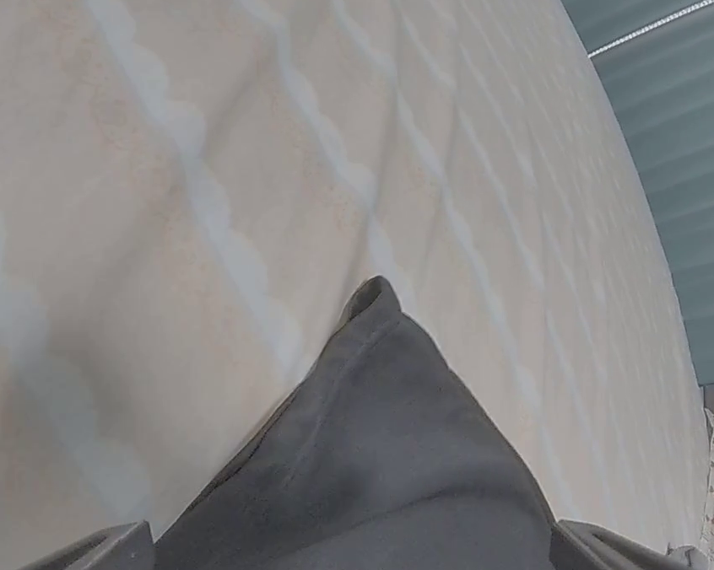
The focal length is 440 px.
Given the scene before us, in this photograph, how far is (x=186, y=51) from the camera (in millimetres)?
162

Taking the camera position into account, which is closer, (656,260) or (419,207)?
(419,207)

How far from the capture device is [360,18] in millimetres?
259

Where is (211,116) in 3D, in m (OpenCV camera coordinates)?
(-0.057, -0.067, 0.163)

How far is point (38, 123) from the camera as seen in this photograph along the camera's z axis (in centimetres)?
11.6

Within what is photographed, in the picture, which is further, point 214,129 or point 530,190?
point 530,190

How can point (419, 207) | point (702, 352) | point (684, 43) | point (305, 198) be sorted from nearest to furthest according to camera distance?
point (305, 198) < point (419, 207) < point (684, 43) < point (702, 352)

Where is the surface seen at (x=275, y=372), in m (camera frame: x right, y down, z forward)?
(-0.030, 0.032, 0.158)

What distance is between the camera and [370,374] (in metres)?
0.176

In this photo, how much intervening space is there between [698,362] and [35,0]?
2.020 metres

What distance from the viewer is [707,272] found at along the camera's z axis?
1.293 metres

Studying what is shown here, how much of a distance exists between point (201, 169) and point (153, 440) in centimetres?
9.7

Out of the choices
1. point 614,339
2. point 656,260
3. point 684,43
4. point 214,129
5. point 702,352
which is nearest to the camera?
point 214,129

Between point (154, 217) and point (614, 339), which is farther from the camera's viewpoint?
point (614, 339)

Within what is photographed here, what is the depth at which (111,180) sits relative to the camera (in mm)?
130

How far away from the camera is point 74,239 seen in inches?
4.64

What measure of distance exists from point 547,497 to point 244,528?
0.249 meters

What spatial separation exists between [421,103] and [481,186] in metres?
0.074

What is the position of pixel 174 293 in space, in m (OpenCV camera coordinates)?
(-0.060, 0.002, 0.138)

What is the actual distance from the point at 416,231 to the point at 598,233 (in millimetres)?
394

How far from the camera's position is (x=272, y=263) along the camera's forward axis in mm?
169

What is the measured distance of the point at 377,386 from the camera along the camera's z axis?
6.96 inches

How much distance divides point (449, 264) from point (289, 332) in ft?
0.402
